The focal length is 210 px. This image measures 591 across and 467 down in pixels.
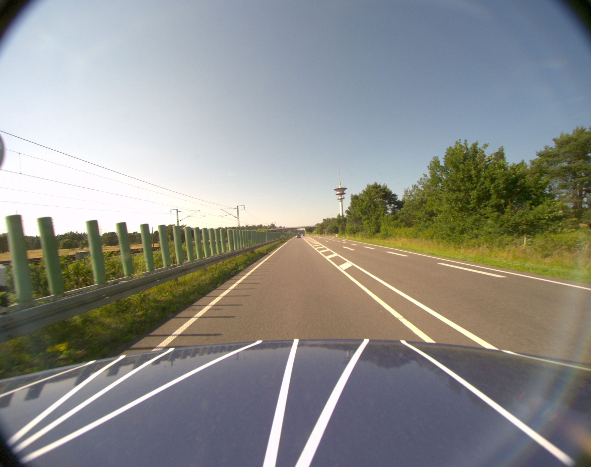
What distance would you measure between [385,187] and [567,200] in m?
32.6

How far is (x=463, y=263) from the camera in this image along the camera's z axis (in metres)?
9.97

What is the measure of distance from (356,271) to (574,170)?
46.2 metres

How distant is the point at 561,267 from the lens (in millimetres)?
7694

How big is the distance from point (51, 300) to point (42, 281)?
0.31 metres

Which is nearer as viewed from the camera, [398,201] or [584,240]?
[584,240]

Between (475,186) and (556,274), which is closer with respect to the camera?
(556,274)

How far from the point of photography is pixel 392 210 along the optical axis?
70485 millimetres

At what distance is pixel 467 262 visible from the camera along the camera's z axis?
33.1 ft

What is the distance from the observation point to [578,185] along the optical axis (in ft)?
111

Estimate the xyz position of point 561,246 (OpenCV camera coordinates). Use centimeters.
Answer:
(1117, 46, 877)

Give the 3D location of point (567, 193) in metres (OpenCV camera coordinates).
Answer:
(42.60, -6.68, 32.69)

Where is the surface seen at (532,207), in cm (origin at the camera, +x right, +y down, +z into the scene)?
(1359, -161, 1195)

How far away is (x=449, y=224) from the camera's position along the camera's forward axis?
17511mm

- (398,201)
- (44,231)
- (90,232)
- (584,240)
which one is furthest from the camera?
(398,201)

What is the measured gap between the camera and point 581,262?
7.47 m

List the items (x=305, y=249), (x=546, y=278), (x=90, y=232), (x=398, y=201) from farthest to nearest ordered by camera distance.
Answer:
1. (x=398, y=201)
2. (x=305, y=249)
3. (x=546, y=278)
4. (x=90, y=232)

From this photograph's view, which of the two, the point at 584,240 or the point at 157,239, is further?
the point at 584,240

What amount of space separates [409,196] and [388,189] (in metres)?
25.6

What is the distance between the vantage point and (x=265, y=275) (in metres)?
8.48

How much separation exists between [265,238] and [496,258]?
18749 millimetres

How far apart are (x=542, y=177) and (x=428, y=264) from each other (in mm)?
9284

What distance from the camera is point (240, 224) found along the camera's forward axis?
4495cm
